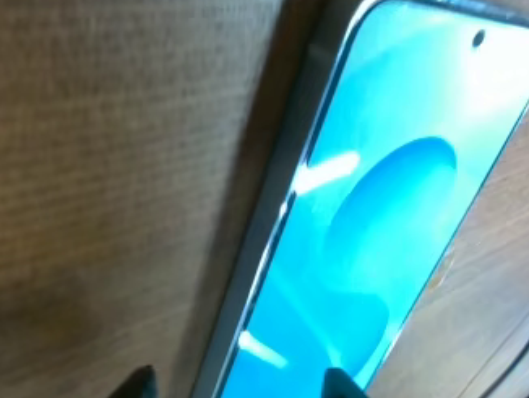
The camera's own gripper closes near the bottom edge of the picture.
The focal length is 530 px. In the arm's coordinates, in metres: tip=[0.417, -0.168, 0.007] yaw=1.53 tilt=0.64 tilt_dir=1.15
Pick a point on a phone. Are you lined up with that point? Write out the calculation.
Phone: at (429, 62)
Where the gripper would land if lowered vertically: (187, 320)
Error right in the image ≈ 0.047 m
Error up in the image ≈ 0.048 m
Image right, in the arm's axes = (cos(yaw), sin(yaw)) = (cos(1.53), sin(1.53)) = (0.041, 0.999)
Image up, in the arm's axes = (-sin(yaw), cos(yaw)) = (-0.999, 0.041)
Move = error right * image right + error up * image up = 0.047 * (0.041, 0.999) + 0.048 * (-0.999, 0.041) = (-0.046, 0.049) m
Target = tip + move = (0.417, -0.168) + (-0.046, 0.049) = (0.371, -0.119) m
Distance to move = sqrt((-0.046)^2 + 0.049^2) = 0.067 m
Lined up (within 0.02 m)? 0.067 >= 0.02, so no
